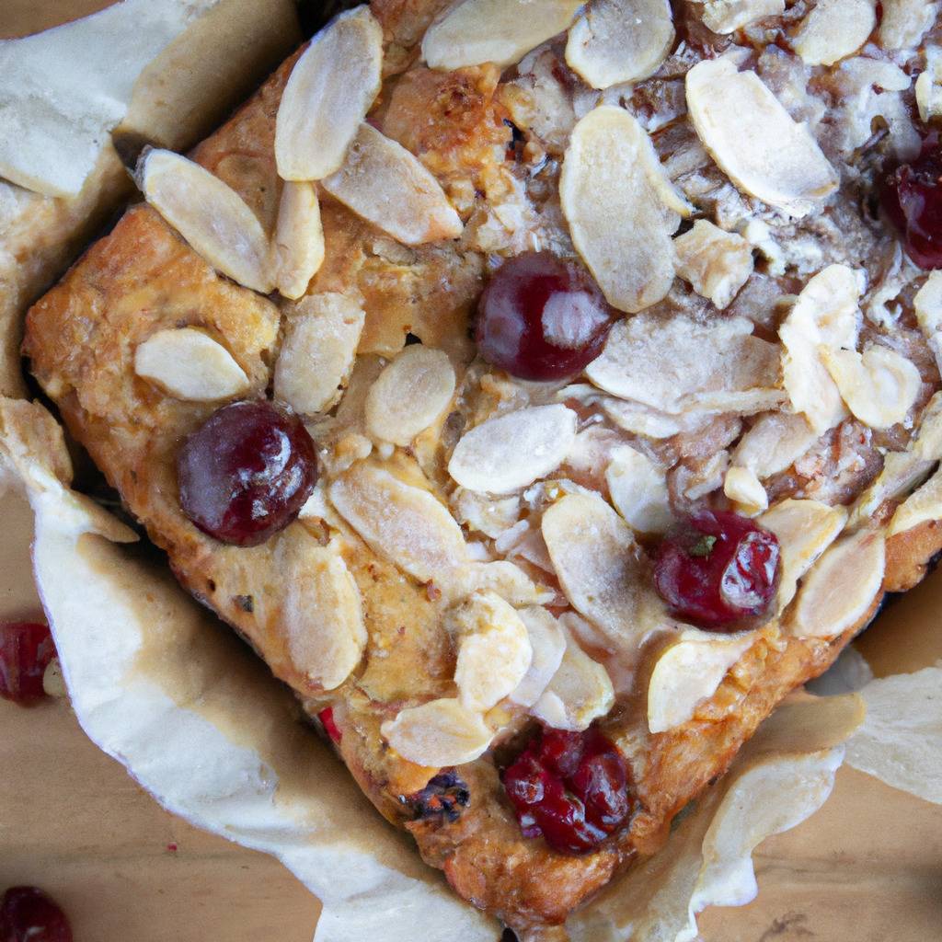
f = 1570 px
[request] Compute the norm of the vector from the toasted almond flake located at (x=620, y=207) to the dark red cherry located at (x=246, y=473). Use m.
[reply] 0.052 m
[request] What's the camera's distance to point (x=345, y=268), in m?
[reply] 0.181 m
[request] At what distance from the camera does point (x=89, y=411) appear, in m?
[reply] 0.181 m
